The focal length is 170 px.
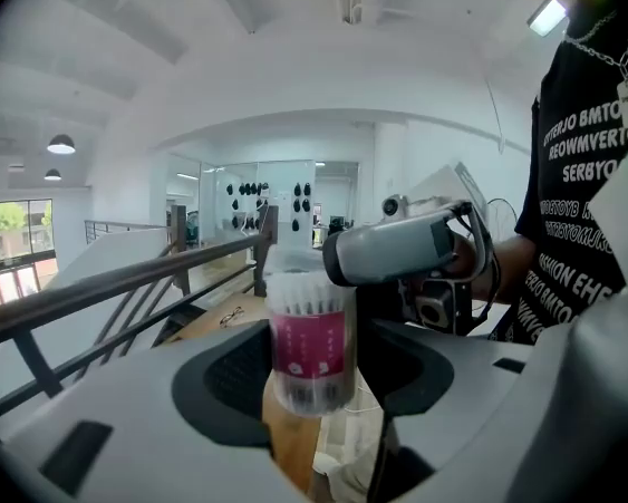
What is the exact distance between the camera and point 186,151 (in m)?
2.62

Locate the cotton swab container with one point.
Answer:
(312, 344)

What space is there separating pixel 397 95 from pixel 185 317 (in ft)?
10.90

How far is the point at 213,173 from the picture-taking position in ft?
11.48

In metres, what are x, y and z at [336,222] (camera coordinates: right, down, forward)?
(0.847, -1.094, 6.265)

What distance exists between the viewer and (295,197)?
339.8 centimetres

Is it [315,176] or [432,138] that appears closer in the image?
[432,138]

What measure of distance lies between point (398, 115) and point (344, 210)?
5878 mm

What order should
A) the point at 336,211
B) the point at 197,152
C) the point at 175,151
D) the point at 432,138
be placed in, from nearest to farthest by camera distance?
the point at 432,138 → the point at 175,151 → the point at 197,152 → the point at 336,211

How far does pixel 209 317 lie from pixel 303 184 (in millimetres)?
3137

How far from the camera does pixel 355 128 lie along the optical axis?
2.88m

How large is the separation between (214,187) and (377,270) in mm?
4586

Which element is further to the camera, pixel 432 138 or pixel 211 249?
pixel 432 138

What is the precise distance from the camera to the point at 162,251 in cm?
170.2

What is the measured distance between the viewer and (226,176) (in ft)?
11.60

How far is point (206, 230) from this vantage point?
11.635ft

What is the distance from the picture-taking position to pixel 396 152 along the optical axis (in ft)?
5.11

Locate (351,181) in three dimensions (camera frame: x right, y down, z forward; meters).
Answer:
(1.601, -2.932, 6.605)
